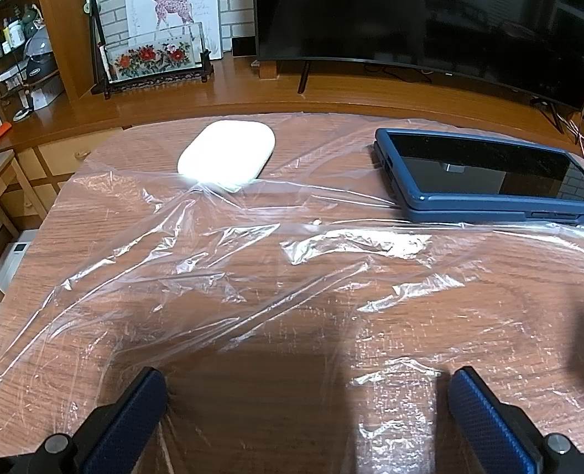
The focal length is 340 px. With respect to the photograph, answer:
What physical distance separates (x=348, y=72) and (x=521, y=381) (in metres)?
1.180

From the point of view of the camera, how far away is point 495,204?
5.87 inches

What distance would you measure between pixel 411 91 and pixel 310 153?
96.6 centimetres

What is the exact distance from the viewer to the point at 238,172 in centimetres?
16.7

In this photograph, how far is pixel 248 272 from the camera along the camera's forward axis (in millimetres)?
138

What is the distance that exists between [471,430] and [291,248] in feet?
0.327

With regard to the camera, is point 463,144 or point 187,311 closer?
point 187,311

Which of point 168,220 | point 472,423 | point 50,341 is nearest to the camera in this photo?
point 472,423

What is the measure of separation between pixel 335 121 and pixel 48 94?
1632 millimetres

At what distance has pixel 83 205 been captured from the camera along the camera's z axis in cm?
17.4

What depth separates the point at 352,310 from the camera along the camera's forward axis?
0.125 m

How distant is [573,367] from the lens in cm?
9.9

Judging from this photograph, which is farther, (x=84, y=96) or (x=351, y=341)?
(x=84, y=96)

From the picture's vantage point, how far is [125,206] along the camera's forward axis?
0.169m

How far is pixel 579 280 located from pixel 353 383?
0.132m

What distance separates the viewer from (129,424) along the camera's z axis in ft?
0.240

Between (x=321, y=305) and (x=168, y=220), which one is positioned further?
(x=168, y=220)

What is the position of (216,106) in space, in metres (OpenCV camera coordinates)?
(-0.221, -0.387, 0.928)

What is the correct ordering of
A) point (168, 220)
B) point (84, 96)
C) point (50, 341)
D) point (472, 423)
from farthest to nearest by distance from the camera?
point (84, 96) > point (168, 220) > point (50, 341) > point (472, 423)

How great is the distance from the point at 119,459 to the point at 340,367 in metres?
0.078

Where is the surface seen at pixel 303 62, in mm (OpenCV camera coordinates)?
(36, -629, 1103)

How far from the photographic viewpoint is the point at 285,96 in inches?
36.92

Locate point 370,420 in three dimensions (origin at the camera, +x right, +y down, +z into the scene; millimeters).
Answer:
(25, 59, 96)
